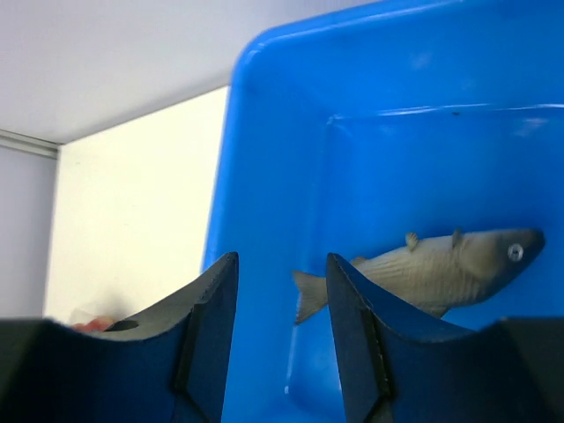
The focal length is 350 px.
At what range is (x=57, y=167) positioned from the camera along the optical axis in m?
0.776

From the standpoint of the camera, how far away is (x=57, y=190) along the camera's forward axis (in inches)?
28.40

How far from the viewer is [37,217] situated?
0.739 metres

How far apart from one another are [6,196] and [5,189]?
0.047 feet

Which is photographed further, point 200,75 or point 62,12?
point 200,75

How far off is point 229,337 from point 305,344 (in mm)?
267

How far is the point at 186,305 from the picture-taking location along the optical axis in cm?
8.9

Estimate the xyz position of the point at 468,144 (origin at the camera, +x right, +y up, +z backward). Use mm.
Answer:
(163, 63, -305)

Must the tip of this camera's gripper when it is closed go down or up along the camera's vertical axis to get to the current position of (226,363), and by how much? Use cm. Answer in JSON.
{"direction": "down", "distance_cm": 3.3}

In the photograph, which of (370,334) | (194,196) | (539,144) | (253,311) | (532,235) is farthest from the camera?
(194,196)

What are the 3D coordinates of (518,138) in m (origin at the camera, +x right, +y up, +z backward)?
(0.195, 0.064, -0.285)

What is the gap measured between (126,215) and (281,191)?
351mm

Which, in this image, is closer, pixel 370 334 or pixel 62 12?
pixel 370 334

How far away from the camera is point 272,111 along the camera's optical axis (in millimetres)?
329

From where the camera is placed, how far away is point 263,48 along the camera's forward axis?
29.0 centimetres

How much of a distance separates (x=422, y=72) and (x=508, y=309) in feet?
0.682

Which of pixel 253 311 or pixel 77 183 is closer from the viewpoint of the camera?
pixel 253 311

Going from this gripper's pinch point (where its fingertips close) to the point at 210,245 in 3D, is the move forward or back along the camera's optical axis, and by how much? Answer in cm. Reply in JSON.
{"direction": "forward", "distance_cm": 15.0}

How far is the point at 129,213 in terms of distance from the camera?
0.573 metres

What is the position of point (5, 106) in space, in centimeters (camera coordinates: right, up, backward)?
(-47.8, 18.7, -58.3)

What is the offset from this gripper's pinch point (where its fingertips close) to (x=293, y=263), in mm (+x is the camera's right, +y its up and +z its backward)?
(11, -33, -221)

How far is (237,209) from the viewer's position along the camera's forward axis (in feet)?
1.015

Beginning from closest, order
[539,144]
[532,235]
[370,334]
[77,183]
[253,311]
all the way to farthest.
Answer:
1. [370,334]
2. [532,235]
3. [539,144]
4. [253,311]
5. [77,183]

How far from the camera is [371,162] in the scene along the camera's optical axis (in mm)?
352

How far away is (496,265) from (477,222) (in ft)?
0.195

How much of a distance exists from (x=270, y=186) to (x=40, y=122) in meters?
0.572

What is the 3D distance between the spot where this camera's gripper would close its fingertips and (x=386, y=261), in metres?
0.170
